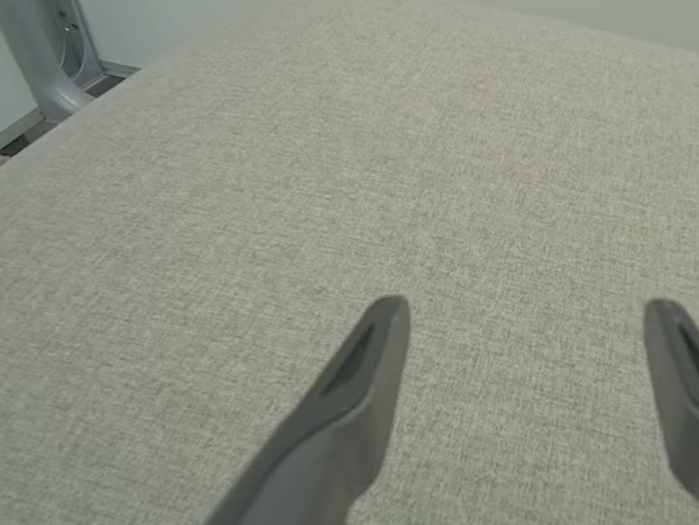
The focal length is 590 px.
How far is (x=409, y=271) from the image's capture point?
0.215 meters

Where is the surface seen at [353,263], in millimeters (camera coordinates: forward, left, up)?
(221, -2, 0)

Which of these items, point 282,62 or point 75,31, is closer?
point 282,62

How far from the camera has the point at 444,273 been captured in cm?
21.2

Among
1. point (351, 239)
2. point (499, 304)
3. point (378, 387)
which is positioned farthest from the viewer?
point (351, 239)

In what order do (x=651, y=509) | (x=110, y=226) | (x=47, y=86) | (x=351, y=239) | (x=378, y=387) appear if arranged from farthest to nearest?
(x=47, y=86)
(x=110, y=226)
(x=351, y=239)
(x=651, y=509)
(x=378, y=387)

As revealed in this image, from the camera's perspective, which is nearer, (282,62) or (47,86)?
(282,62)

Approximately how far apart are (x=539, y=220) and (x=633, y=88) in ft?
0.441

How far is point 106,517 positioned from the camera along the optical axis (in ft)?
0.552

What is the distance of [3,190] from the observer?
28.5cm

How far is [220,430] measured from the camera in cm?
18.1

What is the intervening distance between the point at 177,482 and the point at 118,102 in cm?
22.7

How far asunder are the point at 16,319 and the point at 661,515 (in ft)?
0.694

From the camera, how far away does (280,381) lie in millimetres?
190

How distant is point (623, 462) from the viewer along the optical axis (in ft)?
0.511

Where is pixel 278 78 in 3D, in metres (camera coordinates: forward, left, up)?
(0.328, 0.035, 0.096)

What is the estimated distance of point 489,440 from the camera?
16.7 centimetres

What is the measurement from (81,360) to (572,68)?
27.7 centimetres

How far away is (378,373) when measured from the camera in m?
0.087

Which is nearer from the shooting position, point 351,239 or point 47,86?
point 351,239

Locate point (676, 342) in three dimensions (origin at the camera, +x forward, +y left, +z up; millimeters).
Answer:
(82, -50, -12)

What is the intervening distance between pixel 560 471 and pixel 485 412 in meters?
0.028

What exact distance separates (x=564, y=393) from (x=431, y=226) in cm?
8.7
